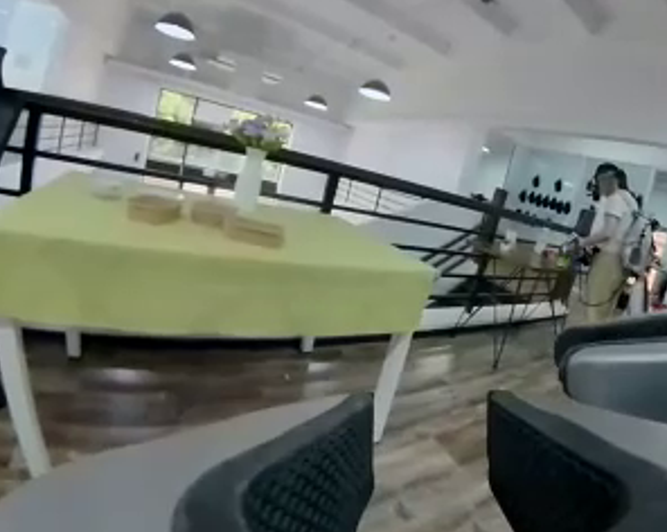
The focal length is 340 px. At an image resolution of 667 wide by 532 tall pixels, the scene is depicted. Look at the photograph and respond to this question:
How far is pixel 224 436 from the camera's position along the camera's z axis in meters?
0.095

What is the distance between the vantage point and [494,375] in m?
1.943

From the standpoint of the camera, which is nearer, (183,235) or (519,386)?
(183,235)

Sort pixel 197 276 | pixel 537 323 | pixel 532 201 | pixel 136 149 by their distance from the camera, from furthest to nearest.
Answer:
1. pixel 136 149
2. pixel 532 201
3. pixel 537 323
4. pixel 197 276

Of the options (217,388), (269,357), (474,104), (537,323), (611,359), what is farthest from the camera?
(474,104)

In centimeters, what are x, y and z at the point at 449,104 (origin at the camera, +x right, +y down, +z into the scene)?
(185.2, -272.9, 506.3)

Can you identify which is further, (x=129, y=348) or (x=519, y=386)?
(x=519, y=386)

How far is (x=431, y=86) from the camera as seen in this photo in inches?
213.33

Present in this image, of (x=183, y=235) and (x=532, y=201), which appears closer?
(x=183, y=235)

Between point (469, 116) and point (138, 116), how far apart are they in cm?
478.8

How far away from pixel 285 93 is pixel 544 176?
5670 millimetres

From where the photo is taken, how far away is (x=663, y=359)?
82 mm

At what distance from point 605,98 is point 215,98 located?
23.179 ft

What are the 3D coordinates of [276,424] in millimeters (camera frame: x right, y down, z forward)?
(-19, 47, 102)

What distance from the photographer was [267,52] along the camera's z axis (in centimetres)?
636.9

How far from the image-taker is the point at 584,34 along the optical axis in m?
2.903

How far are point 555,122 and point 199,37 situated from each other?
21.175ft

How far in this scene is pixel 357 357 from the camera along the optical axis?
192.9 cm

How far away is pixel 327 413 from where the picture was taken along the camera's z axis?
108 millimetres

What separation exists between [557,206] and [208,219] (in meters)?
5.845

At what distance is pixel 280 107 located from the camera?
7.100 m

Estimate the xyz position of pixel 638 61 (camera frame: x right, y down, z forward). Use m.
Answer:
(3.368, -2.350, 2.409)

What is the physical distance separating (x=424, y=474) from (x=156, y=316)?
1.033 m
